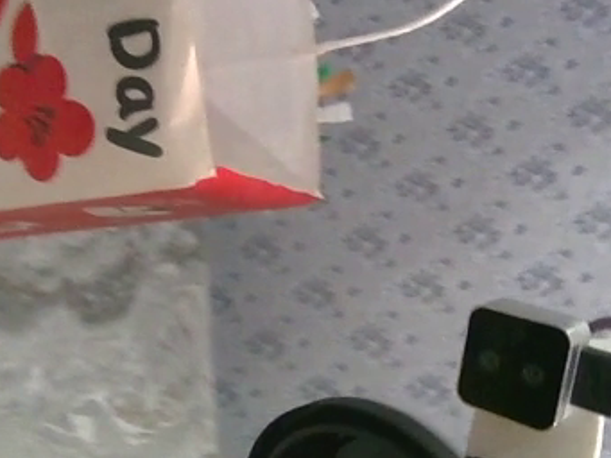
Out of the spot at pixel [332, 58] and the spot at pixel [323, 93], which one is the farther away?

The spot at pixel [332, 58].

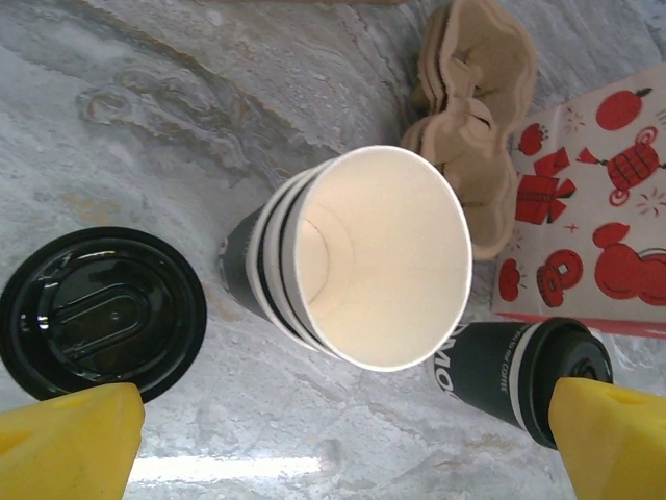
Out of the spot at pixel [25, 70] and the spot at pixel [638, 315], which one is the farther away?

The spot at pixel [638, 315].

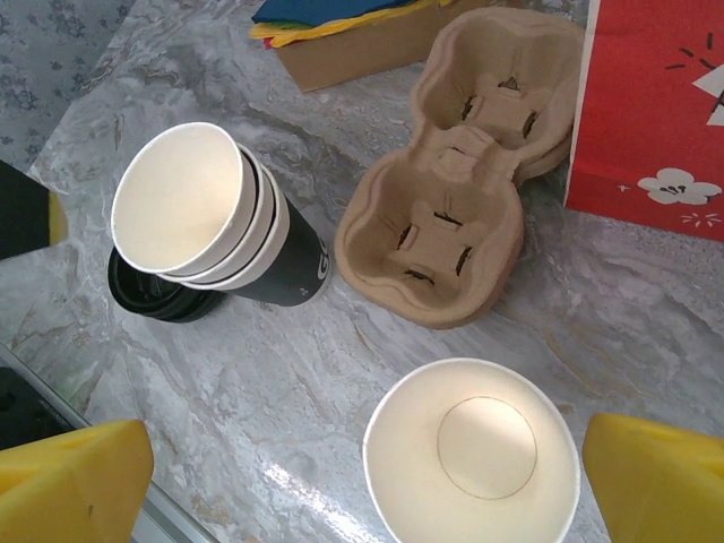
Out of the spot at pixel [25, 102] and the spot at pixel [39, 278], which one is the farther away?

The spot at pixel [25, 102].

